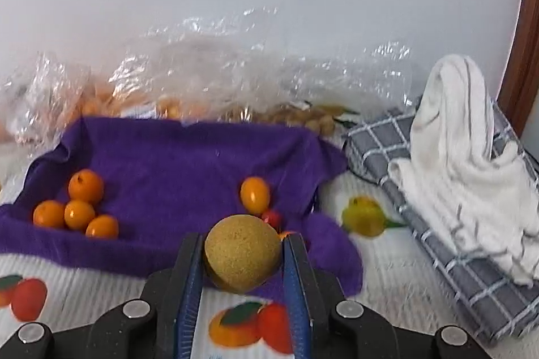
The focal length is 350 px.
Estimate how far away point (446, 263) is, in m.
0.280
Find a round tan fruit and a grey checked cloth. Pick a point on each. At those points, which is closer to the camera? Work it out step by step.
Round tan fruit: pixel (243, 260), depth ≈ 10.5 cm
Grey checked cloth: pixel (486, 303), depth ≈ 23.7 cm
Depths: 10.5 < 23.7
Closer: round tan fruit
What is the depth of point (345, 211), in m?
0.374
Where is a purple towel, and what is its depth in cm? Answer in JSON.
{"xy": [179, 166], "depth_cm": 43.0}
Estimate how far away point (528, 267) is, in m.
0.245
